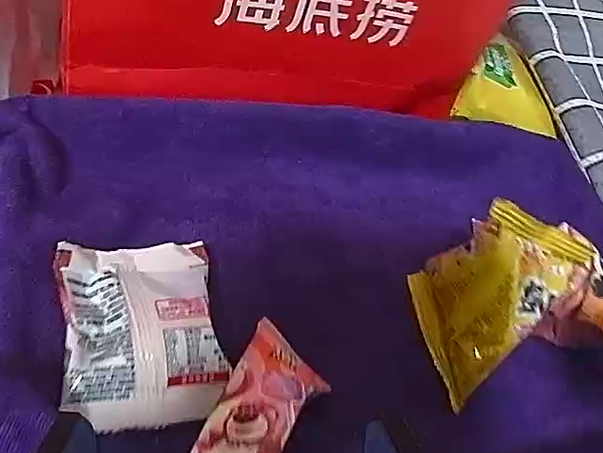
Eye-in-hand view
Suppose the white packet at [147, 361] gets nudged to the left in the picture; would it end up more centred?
no
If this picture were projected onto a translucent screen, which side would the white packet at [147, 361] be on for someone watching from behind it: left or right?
right
